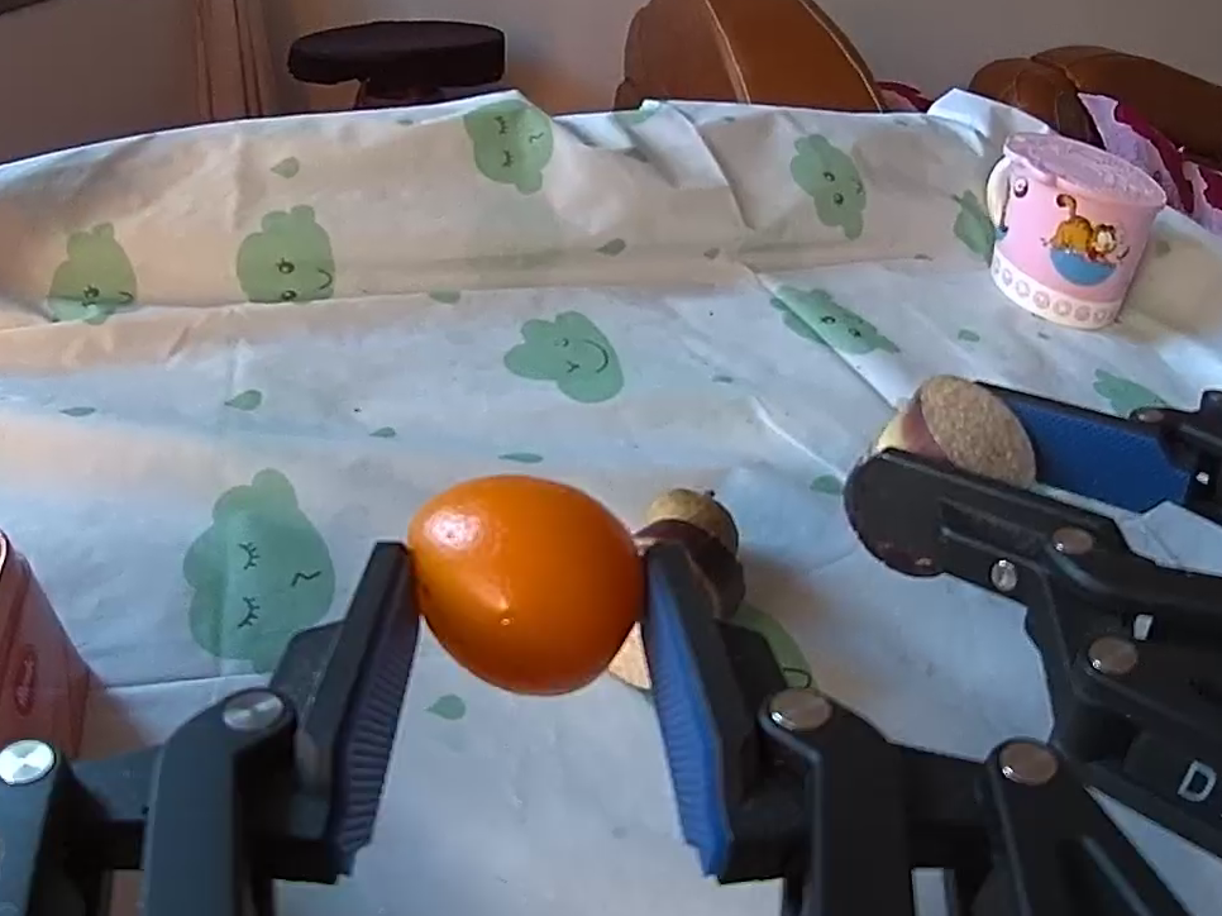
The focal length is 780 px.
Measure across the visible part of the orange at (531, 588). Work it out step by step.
Real span ≈ 3.4 cm
Edge pixels: (510, 476), (551, 694)
Apparent span = √((551 - 510)² + (694 - 476)²) = 222 px
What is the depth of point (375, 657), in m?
0.090
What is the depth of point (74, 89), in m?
1.488
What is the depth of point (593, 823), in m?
0.145
